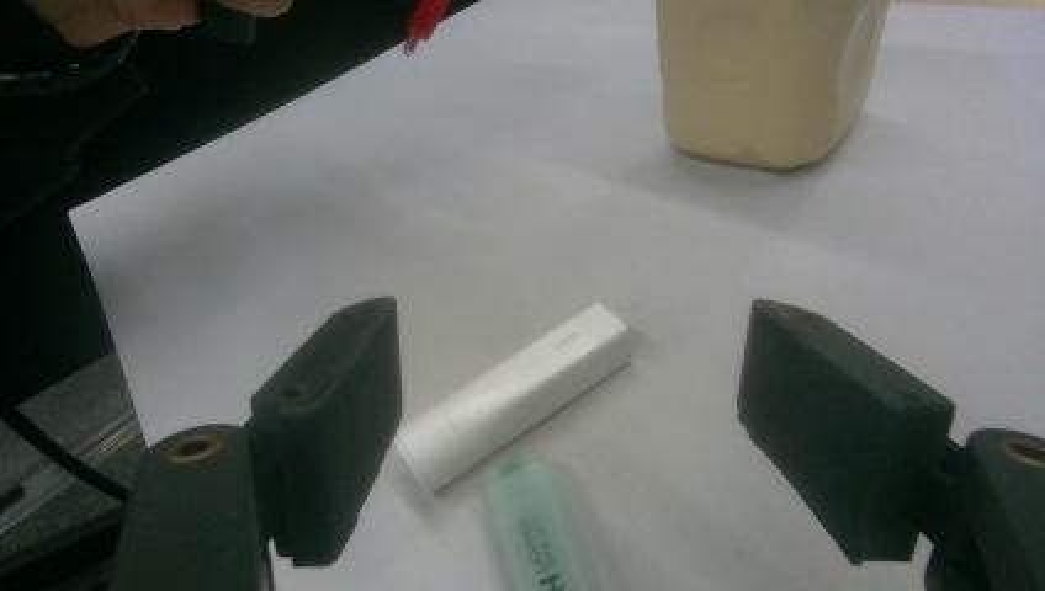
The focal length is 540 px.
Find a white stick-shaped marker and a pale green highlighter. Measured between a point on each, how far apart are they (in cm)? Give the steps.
White stick-shaped marker: at (518, 380), depth ≈ 18.3 cm
Pale green highlighter: at (536, 535), depth ≈ 15.0 cm
Difference in the image plane ≈ 3.9 cm
Depth difference = 18.3 - 15.0 = 3.3 cm
Total distance = √(difference in the image plane² + depth difference²) = √(3.9² + 3.3²) = 5.1 cm
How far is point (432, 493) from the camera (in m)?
0.18
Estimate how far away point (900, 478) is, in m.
0.07
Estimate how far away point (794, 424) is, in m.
0.09
